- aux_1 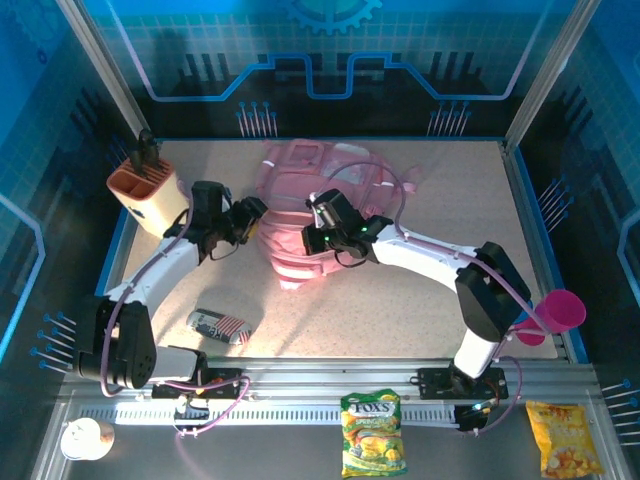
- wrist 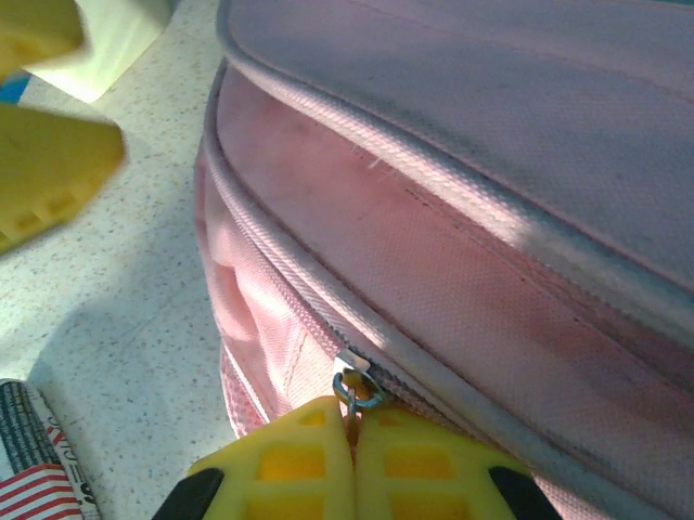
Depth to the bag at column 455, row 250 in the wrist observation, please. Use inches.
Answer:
~3.4 inches
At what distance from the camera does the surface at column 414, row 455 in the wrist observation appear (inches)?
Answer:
~2.8 inches
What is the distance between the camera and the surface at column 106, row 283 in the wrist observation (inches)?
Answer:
~12.4 inches
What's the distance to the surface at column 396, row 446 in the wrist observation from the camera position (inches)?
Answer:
~2.8 inches
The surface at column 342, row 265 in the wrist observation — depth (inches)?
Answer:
~3.6 inches
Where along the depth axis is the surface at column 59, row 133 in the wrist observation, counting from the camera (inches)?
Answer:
~5.6 inches
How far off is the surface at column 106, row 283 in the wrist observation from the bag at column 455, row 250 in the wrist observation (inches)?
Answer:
~12.0 inches
